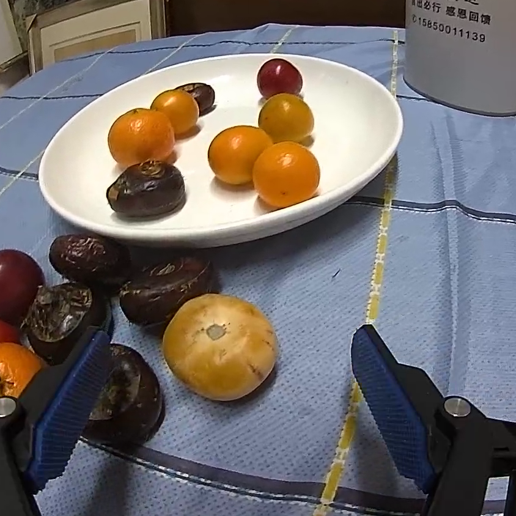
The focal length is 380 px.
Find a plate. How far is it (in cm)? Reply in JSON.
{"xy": [357, 134], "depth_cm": 24.8}
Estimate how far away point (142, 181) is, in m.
0.208
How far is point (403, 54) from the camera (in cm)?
39.1
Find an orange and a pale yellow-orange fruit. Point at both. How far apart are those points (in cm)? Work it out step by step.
Orange: at (231, 156), depth ≈ 20.9 cm
Pale yellow-orange fruit: at (217, 343), depth ≈ 12.8 cm
Difference across the image ≈ 8.2 cm
Depth difference = 20.9 − 12.8 = 8.1 cm
Distance = √(difference across the image² + depth difference²) = √(8.2² + 8.1²) = 11.5 cm
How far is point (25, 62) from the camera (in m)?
1.308
